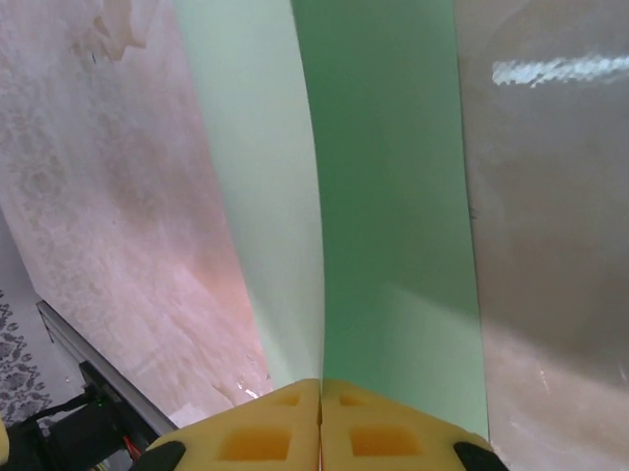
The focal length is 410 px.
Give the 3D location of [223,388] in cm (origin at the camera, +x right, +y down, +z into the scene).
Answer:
(-5.1, 8.6, 22.6)

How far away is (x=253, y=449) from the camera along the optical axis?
6.9 cm

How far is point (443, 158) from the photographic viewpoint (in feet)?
0.293

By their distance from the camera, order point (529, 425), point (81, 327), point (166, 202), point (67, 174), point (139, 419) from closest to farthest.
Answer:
point (529, 425)
point (166, 202)
point (67, 174)
point (139, 419)
point (81, 327)

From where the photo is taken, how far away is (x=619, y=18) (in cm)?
6.3

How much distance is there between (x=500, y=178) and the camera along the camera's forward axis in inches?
3.31

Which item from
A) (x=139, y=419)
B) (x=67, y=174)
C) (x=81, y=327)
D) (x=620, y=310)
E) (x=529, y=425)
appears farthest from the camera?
(x=81, y=327)

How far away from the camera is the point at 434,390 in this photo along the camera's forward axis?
11.3 cm

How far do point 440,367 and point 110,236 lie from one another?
9.41 inches

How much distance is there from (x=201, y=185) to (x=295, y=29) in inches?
3.18

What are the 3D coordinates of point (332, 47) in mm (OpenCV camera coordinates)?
(4, -46, 99)

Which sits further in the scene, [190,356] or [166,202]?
[190,356]

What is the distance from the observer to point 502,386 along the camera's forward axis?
100mm

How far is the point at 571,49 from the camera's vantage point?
0.225ft

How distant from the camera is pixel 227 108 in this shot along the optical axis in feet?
0.454

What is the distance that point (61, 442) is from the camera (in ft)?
1.275

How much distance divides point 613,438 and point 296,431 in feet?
0.232

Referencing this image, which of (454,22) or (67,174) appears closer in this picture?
(454,22)

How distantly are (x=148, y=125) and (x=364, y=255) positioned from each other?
0.123 meters

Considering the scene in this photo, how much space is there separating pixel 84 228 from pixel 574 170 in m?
0.324

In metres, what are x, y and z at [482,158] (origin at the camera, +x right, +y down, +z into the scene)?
(0.035, -0.016, 0.085)

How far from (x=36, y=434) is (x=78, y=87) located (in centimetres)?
33.2
